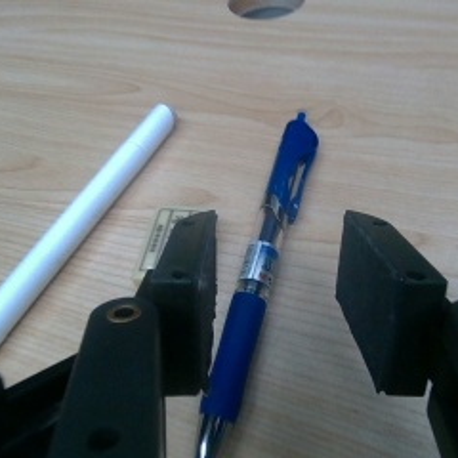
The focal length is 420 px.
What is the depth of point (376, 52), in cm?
22.2
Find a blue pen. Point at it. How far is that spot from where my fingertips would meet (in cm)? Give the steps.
Where the fingertips would meet: pixel (270, 252), depth ≈ 11.2 cm
Blue pen: pixel (220, 407), depth ≈ 11.6 cm
Ahead = object depth - fingertip depth = 11.6 - 11.2 = 0.4 cm
Right of the fingertips ≈ -1.4 cm
Down from the fingertips ≈ 4.4 cm
Straight-line distance = √(ahead² + right² + down²) = √(0.4² + (-1.4)² + 4.4²) = 4.6 cm
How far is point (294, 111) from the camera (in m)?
0.20
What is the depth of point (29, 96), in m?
0.23
